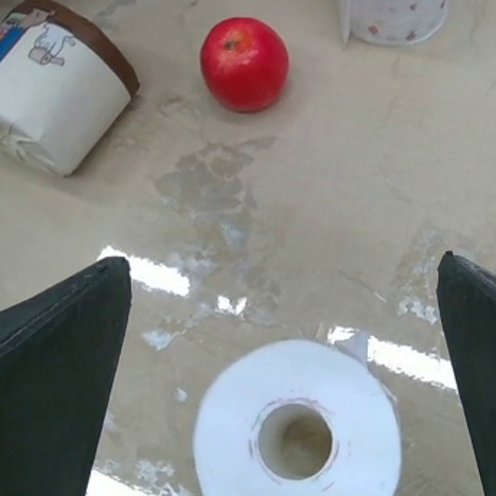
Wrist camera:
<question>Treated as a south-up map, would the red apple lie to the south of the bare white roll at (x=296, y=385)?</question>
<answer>Yes.</answer>
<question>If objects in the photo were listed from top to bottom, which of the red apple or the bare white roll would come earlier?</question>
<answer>The red apple.</answer>
